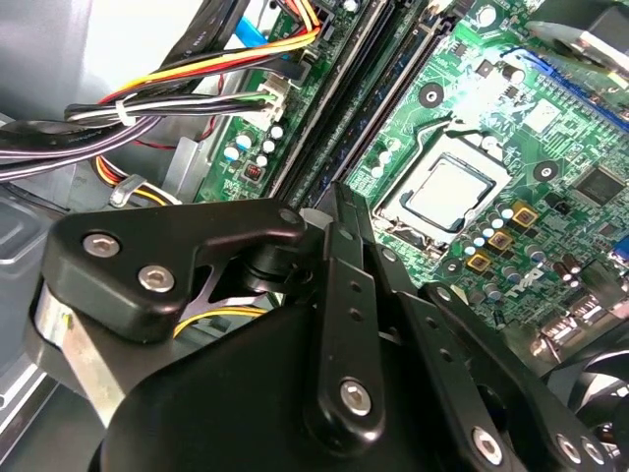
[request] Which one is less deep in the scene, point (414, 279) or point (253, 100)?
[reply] Point (253, 100)
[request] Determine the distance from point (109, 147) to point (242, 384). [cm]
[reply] Roughly 13.3 centimetres
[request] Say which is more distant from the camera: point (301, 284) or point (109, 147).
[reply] Point (109, 147)
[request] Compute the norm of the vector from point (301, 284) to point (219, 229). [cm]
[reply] Roughly 3.1 centimetres
